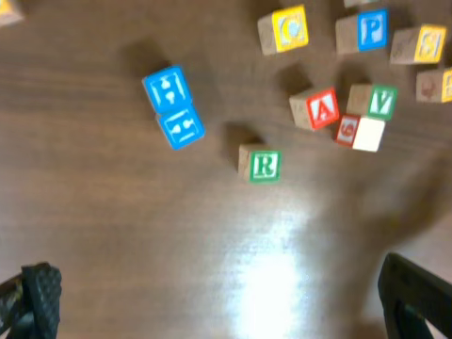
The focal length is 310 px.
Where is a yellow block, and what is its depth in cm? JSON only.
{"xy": [290, 29], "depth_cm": 26.0}
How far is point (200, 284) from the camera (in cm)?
33.7
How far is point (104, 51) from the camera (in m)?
0.255
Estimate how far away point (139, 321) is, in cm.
33.0
